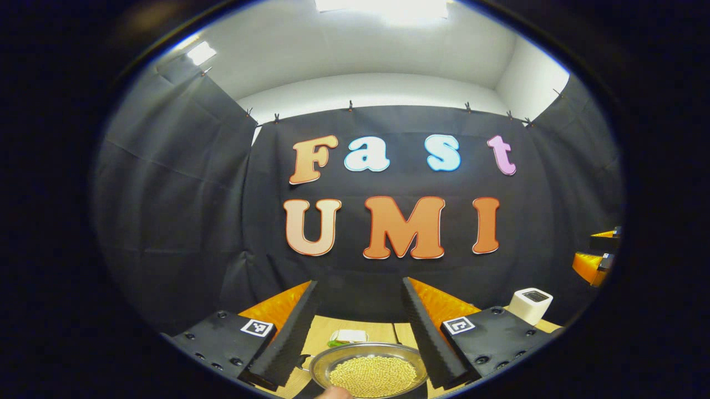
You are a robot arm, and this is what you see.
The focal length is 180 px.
Prompt: What's the camera's distance to pixel [368, 197]? (in cm) Just the number.
Response: 81.8

Prompt: What's the camera's distance to pixel [396, 74]? (in cm) Just the number.
Response: 219.0

Prompt: What's the camera's distance to the desk seen at [319, 330]? (in cm) Just the number.
Response: 54.1

Prompt: What's the camera's distance to pixel [353, 90]? (in cm) Just the number.
Response: 223.9

Prompt: What's the camera's distance to pixel [218, 272]? (in cm) Just the number.
Response: 59.2

